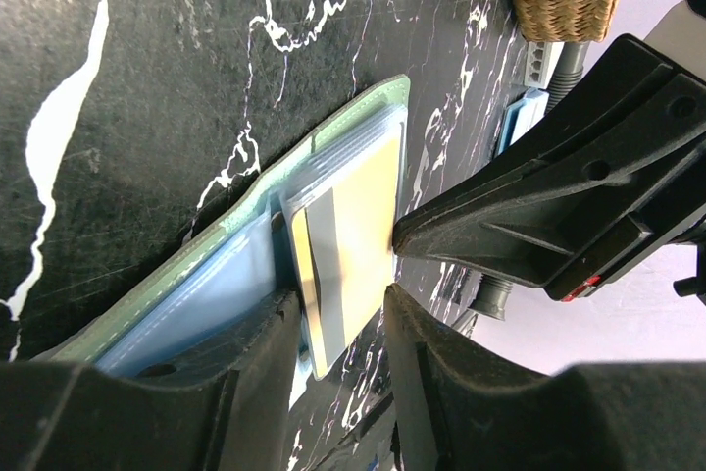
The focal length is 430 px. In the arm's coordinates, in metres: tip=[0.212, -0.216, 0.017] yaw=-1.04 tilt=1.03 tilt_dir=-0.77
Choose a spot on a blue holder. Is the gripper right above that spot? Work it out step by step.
Blue holder: pixel (525, 111)
Going straight down, the gripper lands at: (329, 286)
Offset right in the picture ≈ 0.369 m
Offset up in the picture ≈ -0.053 m, after correcting for the viewing angle (in raw pixels, the point is above the landing spot)
Picture right, in the arm's axes = (cos(yaw), sin(yaw)) = (cos(-1.04), sin(-1.04)) = (0.506, -0.862)
Picture up, in the arm's axes = (-sin(yaw), cos(yaw)) = (0.862, 0.506)
Move = offset right × picture right + offset up × picture up = 0.369 × (0.506, -0.862) + (-0.053) × (0.862, 0.506) = (0.141, -0.345) m
Target = tip + move = (0.212, -0.216) + (0.141, -0.345) = (0.353, -0.561) m
Distance to move = √(0.141² + (-0.345)²) = 0.373 m
Lined up (within 0.02 m)? 0.373 ≥ 0.02, so no
